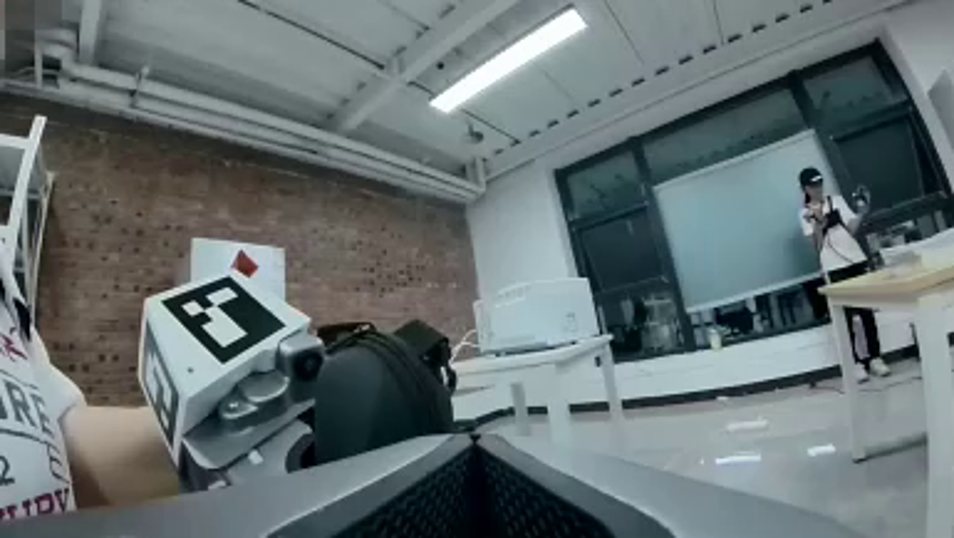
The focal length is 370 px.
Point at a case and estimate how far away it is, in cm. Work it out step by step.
Position in the image: (377, 383)
Edge pixels: (315, 392), (452, 392)
Size in pixels = 452 - 315 = 137 px
Physical size ≈ 5.3 cm
Depth = focal length · physical size / size in pixels = 370 · 5.3 / 137 = 14.3 cm
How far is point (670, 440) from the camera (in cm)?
200.7
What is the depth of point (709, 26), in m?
2.52
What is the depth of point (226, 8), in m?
1.82
